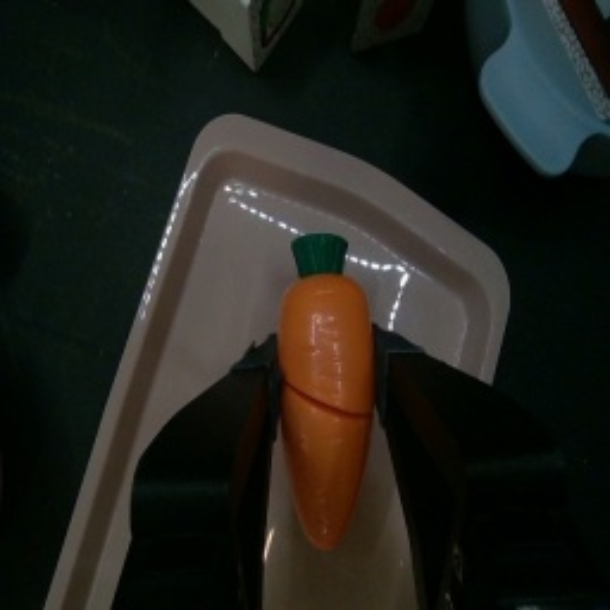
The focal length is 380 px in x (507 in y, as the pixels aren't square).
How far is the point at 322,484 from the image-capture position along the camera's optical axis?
118 mm

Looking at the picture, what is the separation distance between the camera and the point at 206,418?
87mm

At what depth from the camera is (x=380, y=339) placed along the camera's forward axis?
5.01 inches

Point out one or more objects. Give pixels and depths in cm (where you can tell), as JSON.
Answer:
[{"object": "pale pink plate", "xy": [227, 265]}, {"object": "orange carrot", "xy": [325, 442], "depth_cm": 11.7}]

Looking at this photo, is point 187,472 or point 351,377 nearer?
point 187,472

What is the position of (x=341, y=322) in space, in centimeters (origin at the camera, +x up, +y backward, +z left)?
(-0.4, -12.3, -1.2)

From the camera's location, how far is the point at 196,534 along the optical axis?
0.071 metres

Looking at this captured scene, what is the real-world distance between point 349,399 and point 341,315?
0.067 ft

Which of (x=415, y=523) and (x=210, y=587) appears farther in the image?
(x=415, y=523)

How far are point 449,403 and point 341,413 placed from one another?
0.126 ft

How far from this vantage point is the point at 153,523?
7.1cm

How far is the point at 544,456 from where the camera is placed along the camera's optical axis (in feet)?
0.235

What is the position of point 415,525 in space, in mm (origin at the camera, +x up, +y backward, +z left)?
(-46, -104, -31)

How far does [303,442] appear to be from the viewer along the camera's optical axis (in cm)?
12.0

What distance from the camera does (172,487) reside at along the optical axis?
0.233ft
